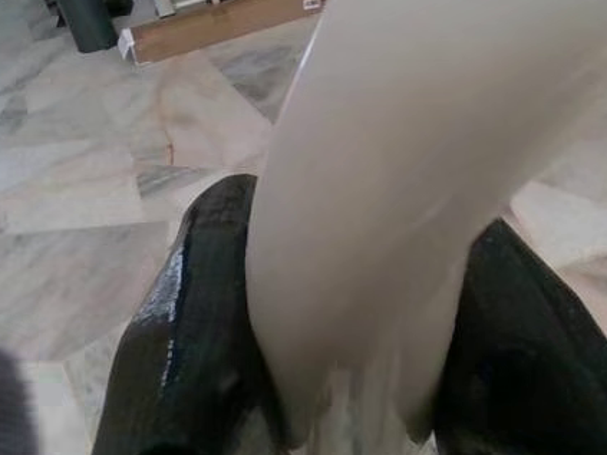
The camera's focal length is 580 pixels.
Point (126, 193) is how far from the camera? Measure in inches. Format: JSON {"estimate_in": 44.8}
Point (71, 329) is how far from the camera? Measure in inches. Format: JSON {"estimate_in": 36.4}
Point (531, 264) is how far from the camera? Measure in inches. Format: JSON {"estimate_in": 3.1}
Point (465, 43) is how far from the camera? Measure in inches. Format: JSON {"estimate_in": 2.5}
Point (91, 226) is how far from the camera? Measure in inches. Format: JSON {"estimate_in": 42.6}
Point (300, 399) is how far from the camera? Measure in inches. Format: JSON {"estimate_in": 2.7}
